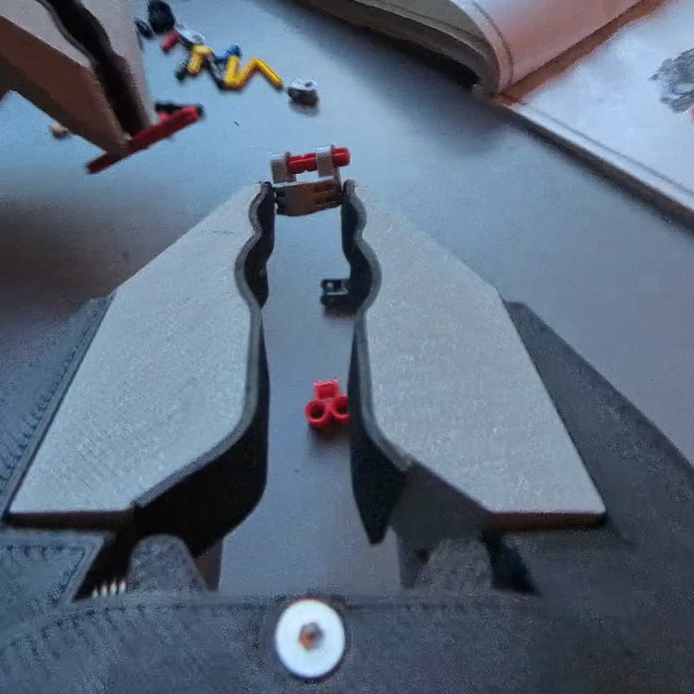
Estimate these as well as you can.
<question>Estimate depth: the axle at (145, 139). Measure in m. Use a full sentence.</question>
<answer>The camera is separated from the axle at (145, 139) by 0.155m.</answer>
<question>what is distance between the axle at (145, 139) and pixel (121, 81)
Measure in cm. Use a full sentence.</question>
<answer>The straight-line distance between the axle at (145, 139) and pixel (121, 81) is 2.1cm.</answer>
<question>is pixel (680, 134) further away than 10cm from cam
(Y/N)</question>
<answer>Y</answer>
